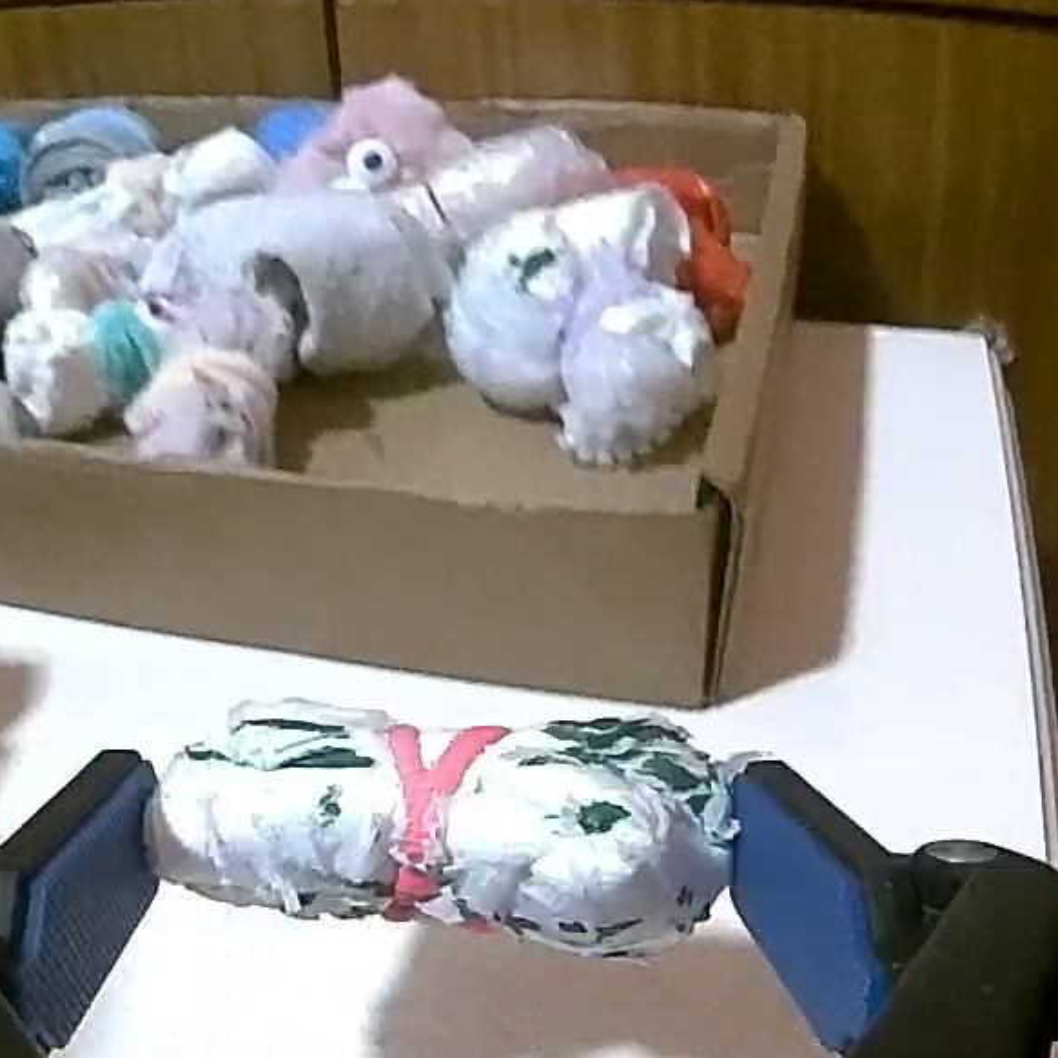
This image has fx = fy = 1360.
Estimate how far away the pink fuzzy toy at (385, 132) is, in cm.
39.9
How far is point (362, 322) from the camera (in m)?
0.322
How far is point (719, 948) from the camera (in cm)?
19.2
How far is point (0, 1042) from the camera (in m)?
0.068
